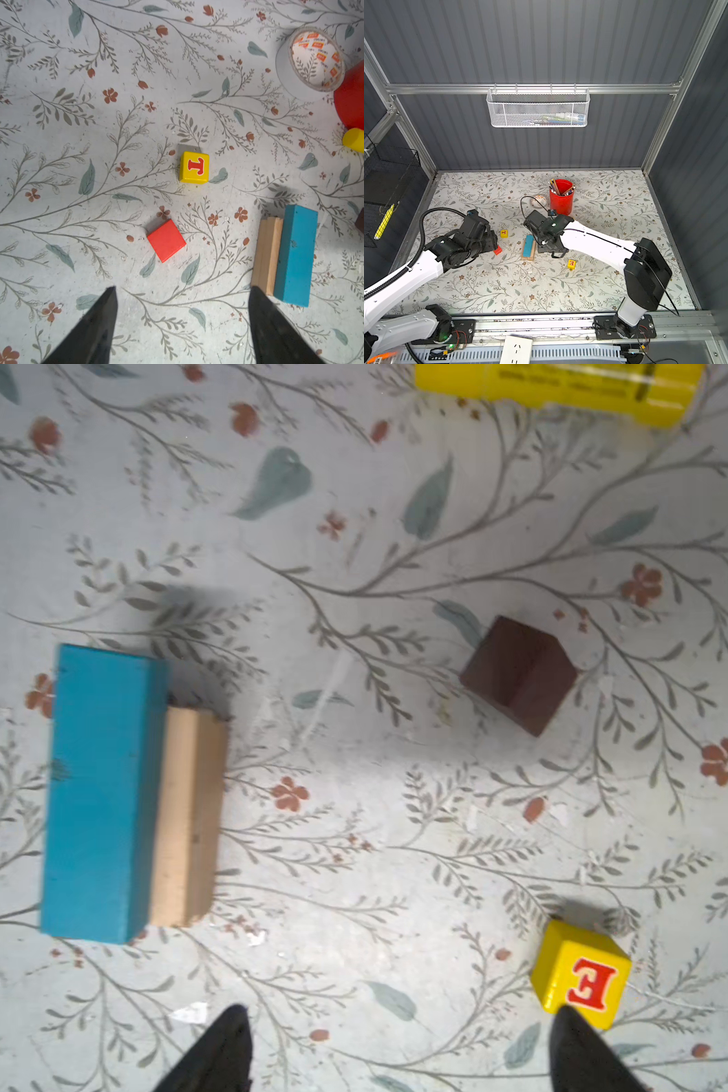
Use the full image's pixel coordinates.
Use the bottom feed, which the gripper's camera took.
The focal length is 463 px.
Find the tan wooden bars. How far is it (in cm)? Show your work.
Location: (187, 822)
Edge pixels: (179, 926), (199, 709)
Span in pixels = √((199 − 179)² + (926 − 709)²) = 218 px
Physical span ≈ 7.5 cm
Distance from the camera = focal length × physical span / span in pixels = 463 × 7.5 / 218 = 15.9 cm
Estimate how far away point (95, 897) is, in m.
0.152
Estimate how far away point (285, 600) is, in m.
0.185
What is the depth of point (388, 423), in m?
0.179
